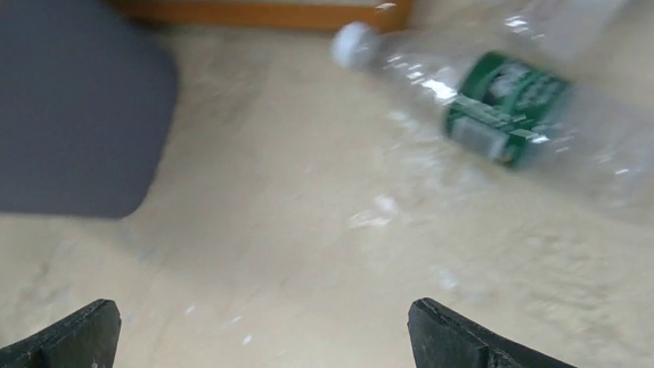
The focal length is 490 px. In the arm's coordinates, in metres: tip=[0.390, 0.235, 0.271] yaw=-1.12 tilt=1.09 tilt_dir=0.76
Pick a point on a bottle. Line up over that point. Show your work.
Bottle: pixel (534, 121)
Going straight down, the gripper lands at: (440, 310)
Error right in the image ≈ 0.072 m
Error up in the image ≈ 0.110 m
Image right, in the arm's axes = (cos(yaw), sin(yaw)) = (cos(-1.12), sin(-1.12)) = (0.436, -0.900)
Image up, in the arm's axes = (-sin(yaw), cos(yaw)) = (0.900, 0.436)
Move = error right × image right + error up × image up = 0.072 × (0.436, -0.900) + 0.110 × (0.900, 0.436) = (0.130, -0.017) m
Goal = tip + move = (0.390, 0.235) + (0.130, -0.017) = (0.520, 0.218) m
Length of the move = √(0.130² + (-0.017)²) = 0.131 m
Lined up before moving (within 0.02 m)? 0.131 ≥ 0.02, so no
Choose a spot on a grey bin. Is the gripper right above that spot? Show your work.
Grey bin: pixel (58, 155)
Going straight down, the gripper lands at: (440, 310)
Error right in the image ≈ -0.277 m
Error up in the image ≈ 0.130 m
Image right, in the arm's axes = (cos(yaw), sin(yaw)) = (cos(-1.12), sin(-1.12)) = (0.436, -0.900)
Image up, in the arm's axes = (-sin(yaw), cos(yaw)) = (0.900, 0.436)
Move = error right × image right + error up × image up = -0.277 × (0.436, -0.900) + 0.130 × (0.900, 0.436) = (-0.004, 0.306) m
Goal = tip + move = (0.390, 0.235) + (-0.004, 0.306) = (0.386, 0.541) m
Length of the move = √((-0.004)² + 0.306²) = 0.306 m
Lined up (within 0.02 m)? 0.306 ≥ 0.02, so no
